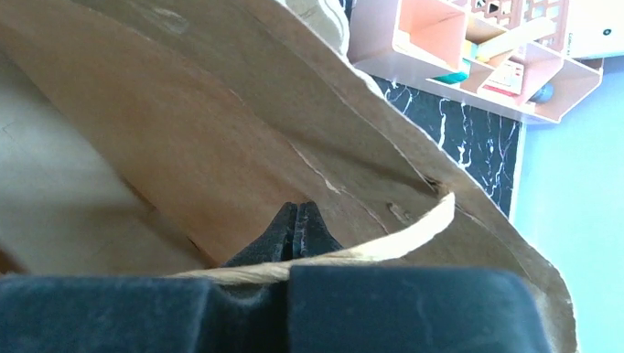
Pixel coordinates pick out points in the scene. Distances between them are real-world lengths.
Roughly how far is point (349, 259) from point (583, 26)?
54.0 centimetres

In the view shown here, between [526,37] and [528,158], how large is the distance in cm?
23.3

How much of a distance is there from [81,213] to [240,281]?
0.285 meters

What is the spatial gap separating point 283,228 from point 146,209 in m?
0.248

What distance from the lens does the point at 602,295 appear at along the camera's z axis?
1.607 feet

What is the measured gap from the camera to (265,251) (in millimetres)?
96

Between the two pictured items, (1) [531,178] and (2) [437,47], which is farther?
(1) [531,178]

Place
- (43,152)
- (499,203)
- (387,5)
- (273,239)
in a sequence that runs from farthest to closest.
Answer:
(499,203) → (387,5) → (43,152) → (273,239)

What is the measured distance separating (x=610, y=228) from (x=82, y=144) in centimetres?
58.5

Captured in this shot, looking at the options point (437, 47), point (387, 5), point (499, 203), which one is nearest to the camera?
point (387, 5)

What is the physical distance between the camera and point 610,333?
0.479m

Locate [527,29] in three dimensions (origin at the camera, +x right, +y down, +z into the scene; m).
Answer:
(0.220, -0.150, 0.394)

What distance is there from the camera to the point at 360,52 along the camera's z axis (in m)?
0.404

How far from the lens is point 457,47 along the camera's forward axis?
0.387 m

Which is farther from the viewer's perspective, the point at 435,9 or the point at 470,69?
the point at 470,69

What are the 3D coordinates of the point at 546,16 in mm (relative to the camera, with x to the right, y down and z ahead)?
(296, -203, 486)

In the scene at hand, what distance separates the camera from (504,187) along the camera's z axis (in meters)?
0.557

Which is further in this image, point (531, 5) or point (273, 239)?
point (531, 5)

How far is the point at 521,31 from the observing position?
0.399 meters

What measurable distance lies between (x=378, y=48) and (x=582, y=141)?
0.348 m

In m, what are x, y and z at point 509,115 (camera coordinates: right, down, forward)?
(0.271, -0.084, 0.537)

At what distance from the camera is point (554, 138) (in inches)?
22.13

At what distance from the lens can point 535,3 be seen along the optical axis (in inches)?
19.72
